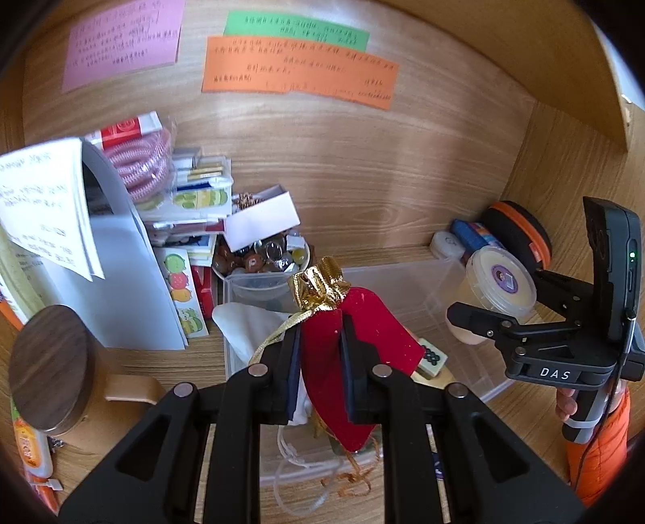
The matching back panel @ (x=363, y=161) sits 0.288 m from the camera.
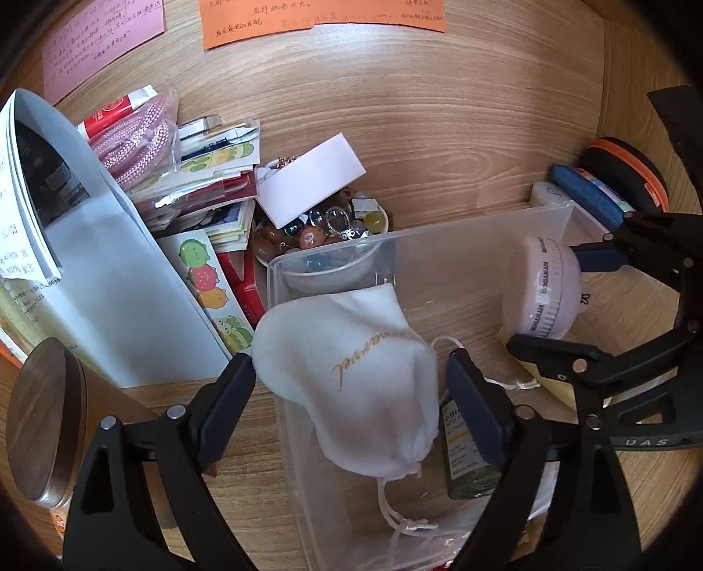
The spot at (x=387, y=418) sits 0.097 m from the camera.
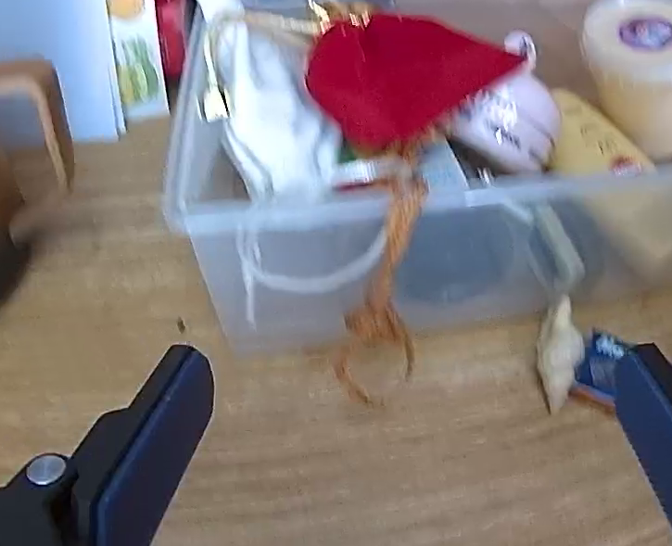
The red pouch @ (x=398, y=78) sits 0.192 m from the camera.
